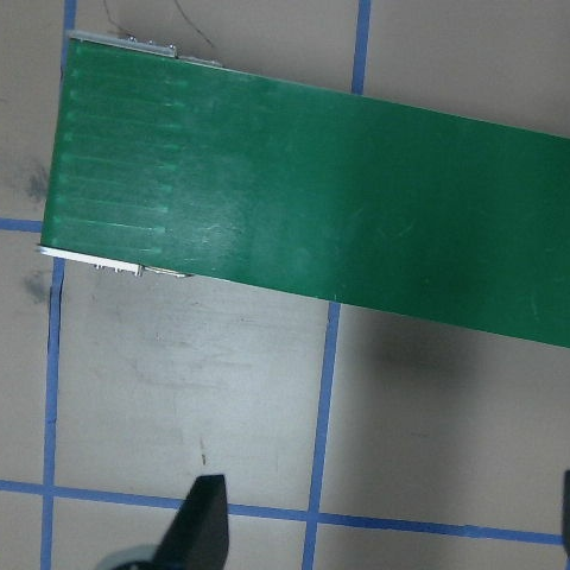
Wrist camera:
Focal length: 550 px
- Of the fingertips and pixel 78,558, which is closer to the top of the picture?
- The fingertips.
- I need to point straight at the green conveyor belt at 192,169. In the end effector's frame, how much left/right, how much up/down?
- 12.3 cm left / 11.7 cm up.
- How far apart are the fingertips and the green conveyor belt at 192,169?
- 29.9 cm.
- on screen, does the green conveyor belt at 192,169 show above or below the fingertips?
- Above.
